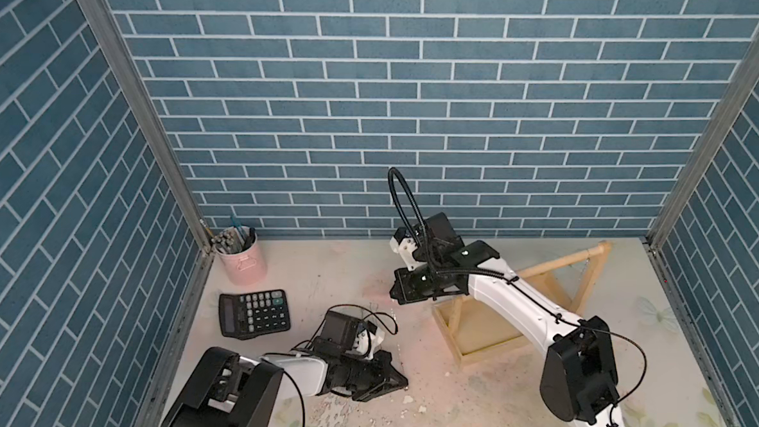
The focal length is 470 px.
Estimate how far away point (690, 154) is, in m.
1.08
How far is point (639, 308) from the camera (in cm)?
110.8
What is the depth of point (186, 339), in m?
1.05
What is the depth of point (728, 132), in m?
1.00
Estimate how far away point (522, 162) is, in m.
1.09
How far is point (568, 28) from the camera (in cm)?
86.5
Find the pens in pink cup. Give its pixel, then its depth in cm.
(238, 237), 108.8 cm
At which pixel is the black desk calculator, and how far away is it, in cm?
(243, 314), 105.1 cm
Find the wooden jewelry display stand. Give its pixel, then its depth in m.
(476, 332), 1.026 m
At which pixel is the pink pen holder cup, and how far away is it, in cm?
(247, 267), 107.1 cm
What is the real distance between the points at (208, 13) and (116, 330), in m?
0.61
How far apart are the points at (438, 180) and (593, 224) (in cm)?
43.8
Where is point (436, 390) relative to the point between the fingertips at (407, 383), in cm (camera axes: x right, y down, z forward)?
5.9, 2.0, 2.1
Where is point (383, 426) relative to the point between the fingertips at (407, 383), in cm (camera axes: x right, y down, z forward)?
-4.7, 7.9, -2.6
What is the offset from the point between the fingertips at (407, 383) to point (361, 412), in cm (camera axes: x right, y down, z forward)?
-9.1, 5.6, -0.9
